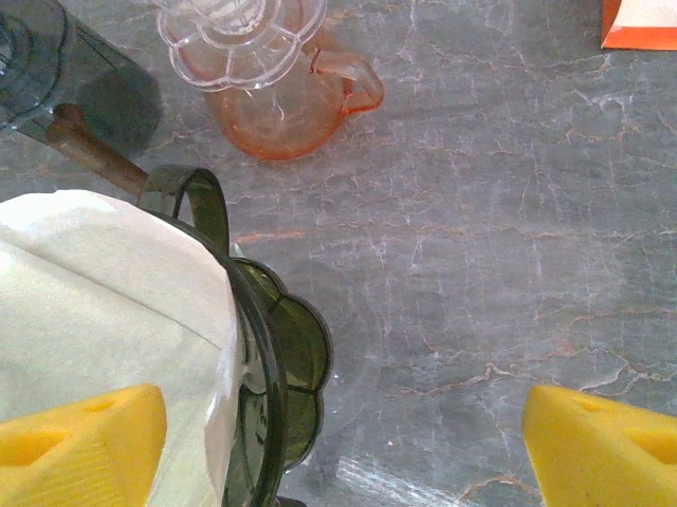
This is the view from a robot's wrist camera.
Q: If the gripper were to line up with the coffee filter near x=95, y=296, would it shift left or right?
A: left
Q: The gripper needs to line up with the orange-and-white carton near x=640, y=23; what side-to-side move does that take? (in centimeters) Count left as positive.
A: -18.6
Q: What's the along-axis gap between the gripper tips and the coffee filter near x=95, y=296? (in centimeters)
A: 3.5
Q: How much further along its pointing direction must the tool tip go to reach the level of the orange-and-white carton near x=640, y=23? (in centimeters)
A: 22.4
Q: Up or down, and how much, to bring the fingers in line with the orange-and-white carton near x=640, y=23 in the wrist camera picture? (in centimeters) Positive means up.
A: 8.8
